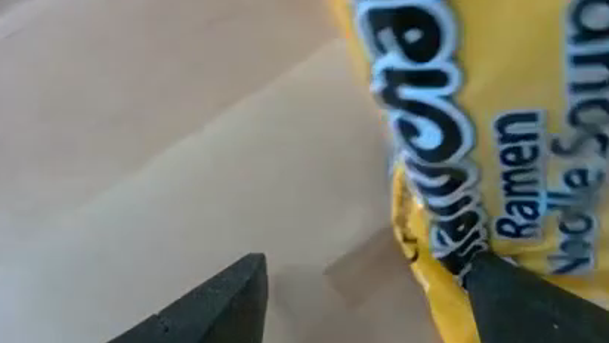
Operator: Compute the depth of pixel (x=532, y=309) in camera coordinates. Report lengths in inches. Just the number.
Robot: 3
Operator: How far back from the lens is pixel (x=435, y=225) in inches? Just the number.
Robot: 3
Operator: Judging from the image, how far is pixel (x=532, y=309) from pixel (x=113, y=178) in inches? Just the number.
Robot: 4
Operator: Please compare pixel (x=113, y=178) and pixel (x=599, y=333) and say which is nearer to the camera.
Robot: pixel (x=599, y=333)
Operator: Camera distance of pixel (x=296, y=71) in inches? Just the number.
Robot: 4
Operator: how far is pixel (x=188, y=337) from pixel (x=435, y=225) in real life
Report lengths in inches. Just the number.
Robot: 2
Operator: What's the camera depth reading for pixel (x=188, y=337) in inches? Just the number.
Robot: 3
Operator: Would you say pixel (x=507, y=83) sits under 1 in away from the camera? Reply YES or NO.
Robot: NO
